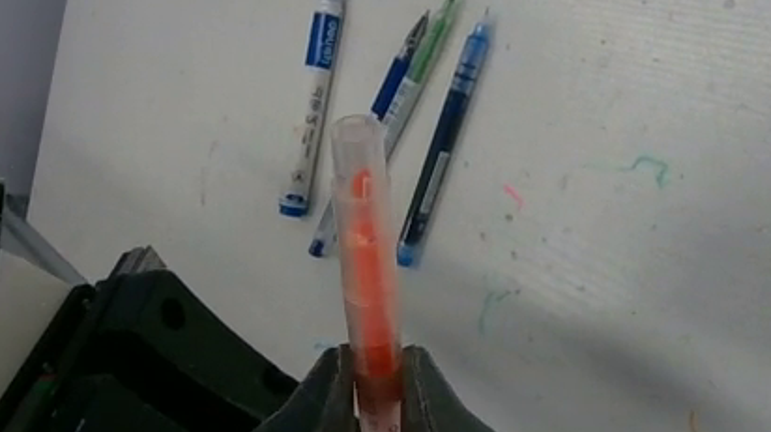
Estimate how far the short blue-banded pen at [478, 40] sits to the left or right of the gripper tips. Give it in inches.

Right: 1.7 in

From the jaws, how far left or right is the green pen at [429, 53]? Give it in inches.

Right: 0.9 in

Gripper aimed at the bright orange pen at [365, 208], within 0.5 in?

No

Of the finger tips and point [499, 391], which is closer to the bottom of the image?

Point [499, 391]

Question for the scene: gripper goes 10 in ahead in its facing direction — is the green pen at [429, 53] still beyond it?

No

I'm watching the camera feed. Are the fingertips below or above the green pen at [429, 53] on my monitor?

Below

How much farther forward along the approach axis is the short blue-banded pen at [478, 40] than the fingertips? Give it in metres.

~0.193 m

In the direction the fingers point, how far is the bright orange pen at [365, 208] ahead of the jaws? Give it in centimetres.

~0.6 cm

